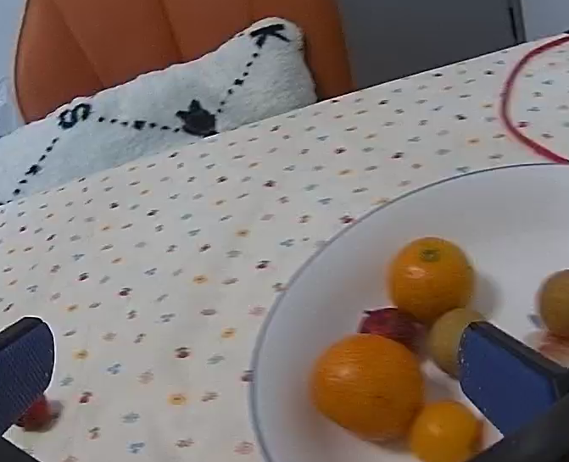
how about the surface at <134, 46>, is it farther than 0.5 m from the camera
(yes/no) Yes.
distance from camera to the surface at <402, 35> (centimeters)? Approximately 184.5 cm.
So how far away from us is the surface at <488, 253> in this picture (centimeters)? Roughly 28.7 cm.
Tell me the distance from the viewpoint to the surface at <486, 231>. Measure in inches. Maybe 11.4 in.
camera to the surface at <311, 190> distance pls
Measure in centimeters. I'd estimate 40.8 cm.
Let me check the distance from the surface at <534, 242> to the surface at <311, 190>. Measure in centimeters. I get 16.5 cm.
